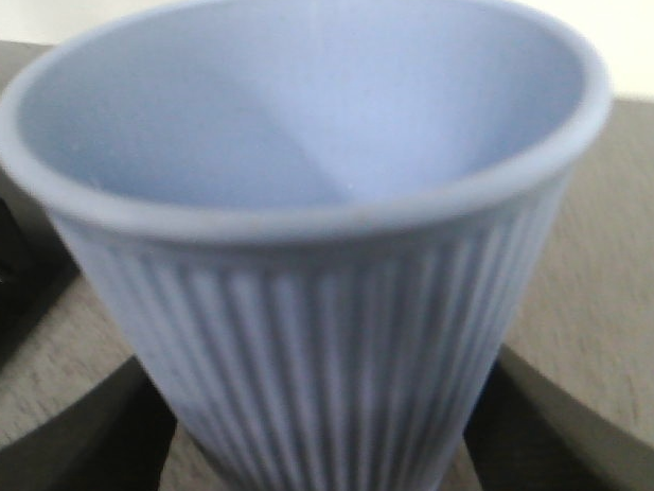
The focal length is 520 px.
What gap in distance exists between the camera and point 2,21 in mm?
439

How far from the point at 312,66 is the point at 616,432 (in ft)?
0.29

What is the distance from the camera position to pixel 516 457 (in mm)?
93

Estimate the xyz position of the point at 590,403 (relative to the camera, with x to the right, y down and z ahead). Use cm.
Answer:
(9.6, 5.7, 19.1)

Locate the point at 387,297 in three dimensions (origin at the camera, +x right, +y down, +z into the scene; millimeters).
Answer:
(6, 6, 56)

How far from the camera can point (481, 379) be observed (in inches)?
3.44

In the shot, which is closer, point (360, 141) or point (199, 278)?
point (199, 278)

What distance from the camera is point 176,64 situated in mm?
102

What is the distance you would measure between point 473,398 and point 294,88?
0.07m

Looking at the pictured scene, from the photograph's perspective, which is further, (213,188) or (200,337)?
(213,188)

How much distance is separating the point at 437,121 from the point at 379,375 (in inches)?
2.35

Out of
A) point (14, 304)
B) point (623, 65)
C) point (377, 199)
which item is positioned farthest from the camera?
point (623, 65)

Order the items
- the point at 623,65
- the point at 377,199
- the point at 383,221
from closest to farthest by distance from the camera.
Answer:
the point at 383,221, the point at 377,199, the point at 623,65

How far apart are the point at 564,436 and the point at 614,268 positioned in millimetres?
192

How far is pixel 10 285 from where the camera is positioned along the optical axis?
22.8cm

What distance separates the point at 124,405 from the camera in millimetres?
87

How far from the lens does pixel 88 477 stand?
7.5 centimetres

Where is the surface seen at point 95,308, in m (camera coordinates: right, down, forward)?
(-0.100, 0.027, 0.228)

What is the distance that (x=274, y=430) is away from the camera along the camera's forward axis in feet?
0.25

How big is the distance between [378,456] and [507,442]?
2.8cm

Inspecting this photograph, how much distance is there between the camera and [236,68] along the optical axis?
109mm

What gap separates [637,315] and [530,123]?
0.18m

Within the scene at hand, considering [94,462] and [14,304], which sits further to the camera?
[14,304]
